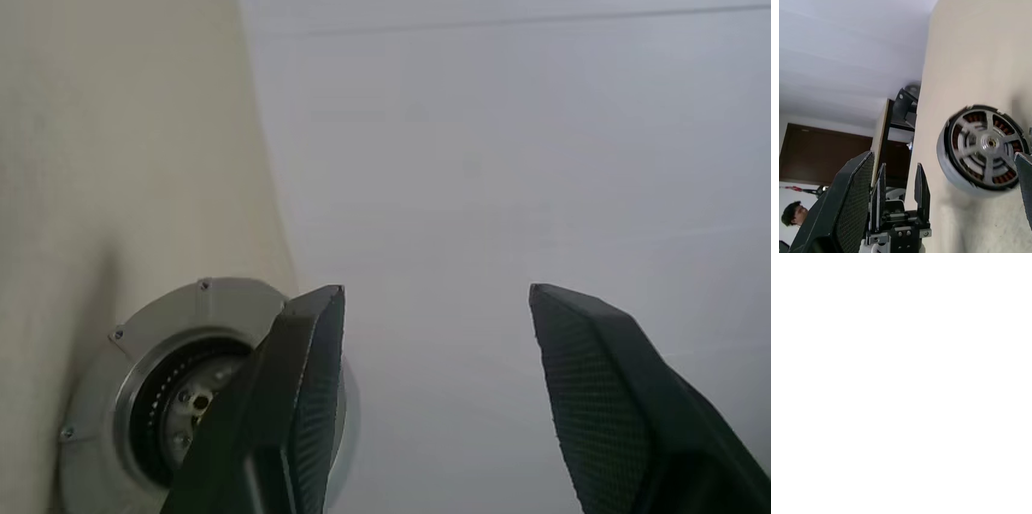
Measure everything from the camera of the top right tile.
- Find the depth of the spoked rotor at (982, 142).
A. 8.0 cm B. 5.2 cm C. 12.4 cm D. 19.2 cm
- D
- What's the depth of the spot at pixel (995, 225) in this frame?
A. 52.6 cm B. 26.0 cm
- B
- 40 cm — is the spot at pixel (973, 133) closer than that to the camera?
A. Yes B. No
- A
